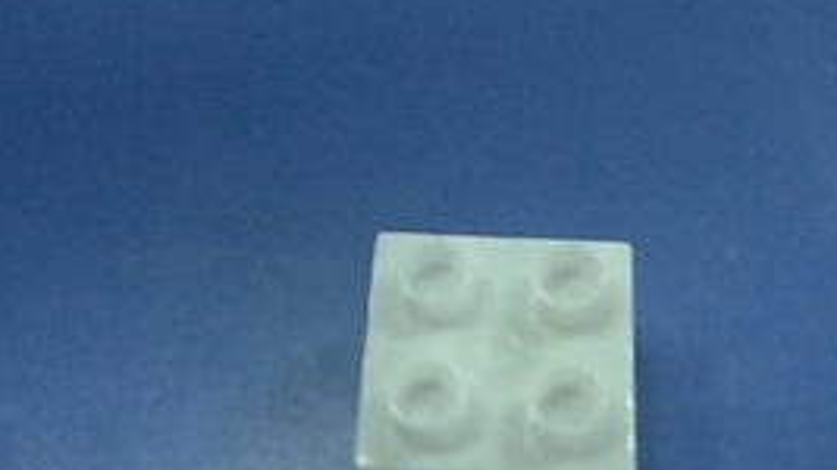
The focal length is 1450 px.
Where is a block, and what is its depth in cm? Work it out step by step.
Pixel: (500, 343)
Edges: (362, 382), (631, 394)
Size in the image = √((631 − 362)² + (394 − 382)²) = 269 px
Real size ≈ 3.1 cm
Depth = focal length × real size ÷ size in the image = 1450 × 3.1 ÷ 269 = 16.7 cm
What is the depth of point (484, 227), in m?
0.204
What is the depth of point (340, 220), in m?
0.205
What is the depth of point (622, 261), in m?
0.177
